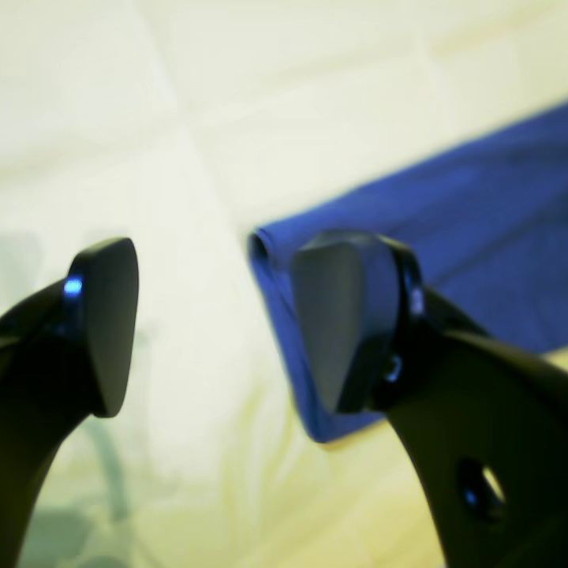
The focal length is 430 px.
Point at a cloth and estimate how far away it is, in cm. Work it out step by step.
Pixel: (562, 222)
Edge pixels: (465, 144), (553, 350)
Size in the image = √((553 - 465)² + (350 - 144)²) = 224 px
Actual size ≈ 19.1 cm
Depth = focal length · actual size / size in the image = 430 · 19.1 / 224 = 36.7 cm
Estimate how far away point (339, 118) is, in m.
0.343
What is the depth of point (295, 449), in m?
0.304
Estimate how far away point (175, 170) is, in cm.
29.4
